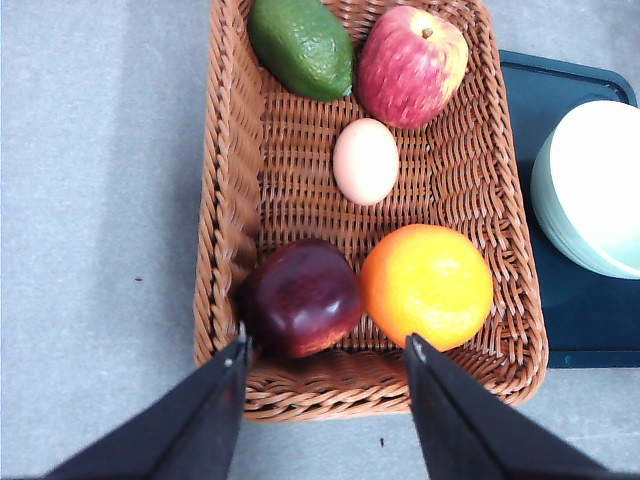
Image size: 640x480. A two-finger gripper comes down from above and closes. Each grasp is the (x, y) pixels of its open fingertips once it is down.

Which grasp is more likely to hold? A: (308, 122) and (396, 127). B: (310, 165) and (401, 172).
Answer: B

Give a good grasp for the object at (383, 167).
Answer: [[298, 162], [412, 177]]

